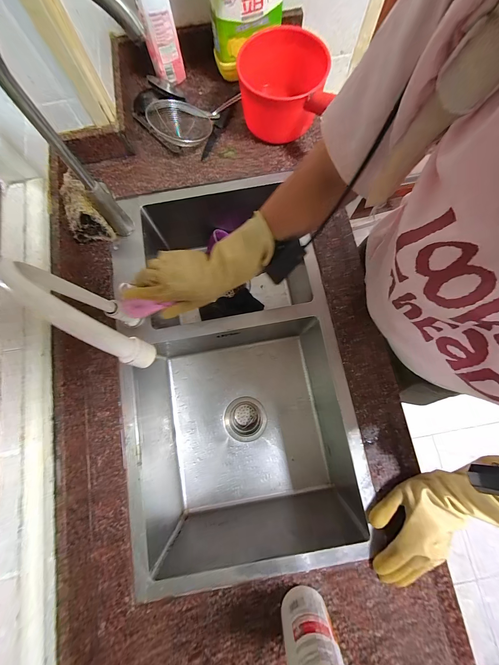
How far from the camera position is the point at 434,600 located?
37.7cm

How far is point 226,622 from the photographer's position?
0.38 meters

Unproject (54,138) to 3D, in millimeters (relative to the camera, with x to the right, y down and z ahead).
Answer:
(-266, -265, 325)

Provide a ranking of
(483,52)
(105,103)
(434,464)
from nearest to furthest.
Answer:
(483,52)
(105,103)
(434,464)

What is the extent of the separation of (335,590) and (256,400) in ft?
1.19

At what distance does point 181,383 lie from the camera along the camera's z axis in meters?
0.64

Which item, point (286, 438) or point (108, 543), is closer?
point (108, 543)

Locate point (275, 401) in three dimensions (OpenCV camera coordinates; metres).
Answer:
(0.070, 0.182, 0.628)

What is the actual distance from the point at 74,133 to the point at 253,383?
675 millimetres

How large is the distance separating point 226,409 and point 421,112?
0.61 m

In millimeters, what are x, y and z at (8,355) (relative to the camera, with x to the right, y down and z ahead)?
(-371, 35, 367)

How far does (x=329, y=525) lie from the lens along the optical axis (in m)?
0.46

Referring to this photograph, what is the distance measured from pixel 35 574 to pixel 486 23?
2.164 ft

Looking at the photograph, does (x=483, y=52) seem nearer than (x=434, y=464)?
Yes

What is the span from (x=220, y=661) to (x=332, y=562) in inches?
8.84

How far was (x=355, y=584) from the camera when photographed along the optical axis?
0.39 meters

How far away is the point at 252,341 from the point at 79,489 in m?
0.45

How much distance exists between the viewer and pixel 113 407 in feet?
1.45

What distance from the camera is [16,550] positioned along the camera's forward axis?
0.32 metres

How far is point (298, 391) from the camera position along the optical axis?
2.063 ft

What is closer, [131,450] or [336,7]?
[131,450]

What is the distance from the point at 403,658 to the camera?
36.5 cm

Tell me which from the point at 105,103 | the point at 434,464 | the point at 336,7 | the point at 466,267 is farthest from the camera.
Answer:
the point at 434,464
